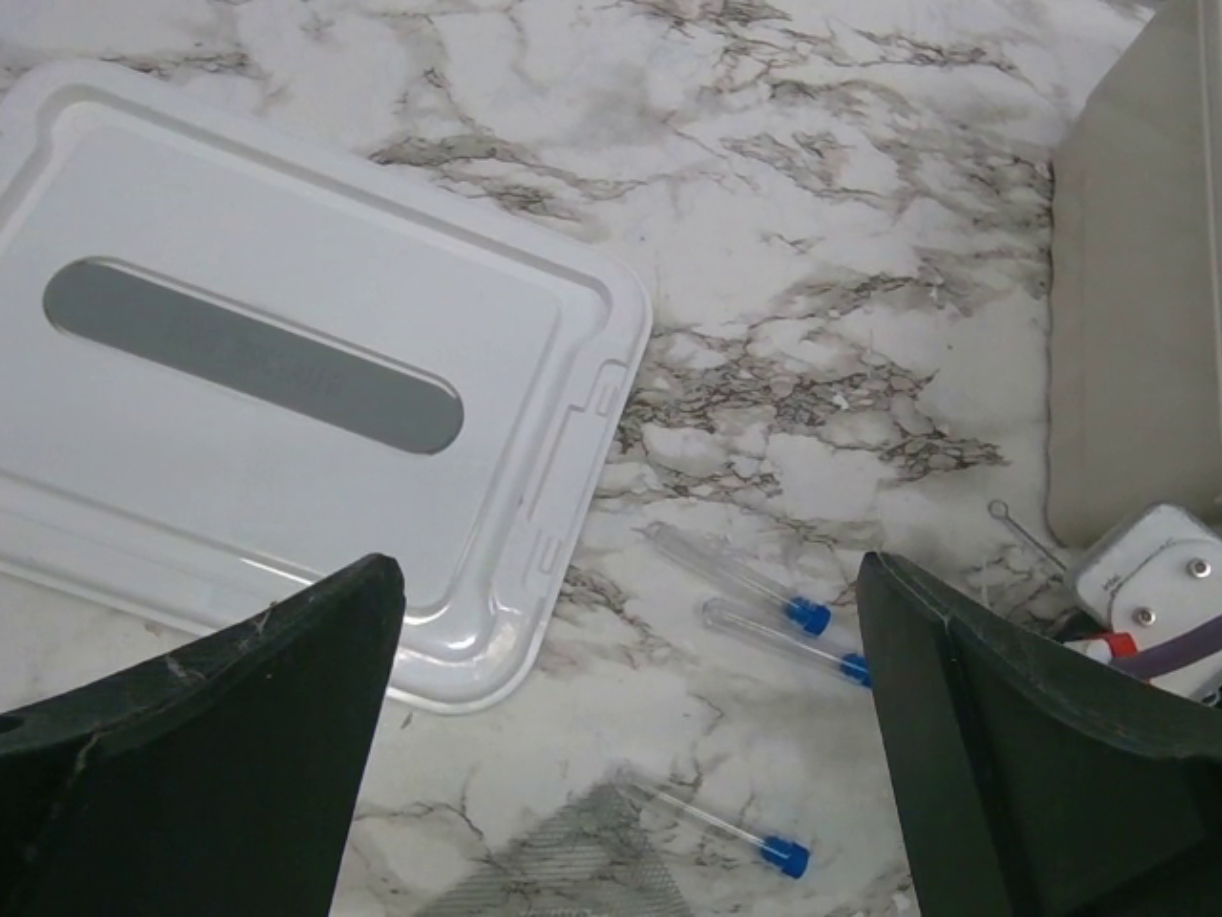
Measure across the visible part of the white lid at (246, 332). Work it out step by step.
Actual size ≈ 21.0 cm
Edge pixels: (147, 616), (312, 148)
Size in pixels = √((312 - 147)² + (616 - 148)²) = 496 px
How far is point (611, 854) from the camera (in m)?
0.325
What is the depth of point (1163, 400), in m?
0.325
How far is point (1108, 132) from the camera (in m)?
0.406
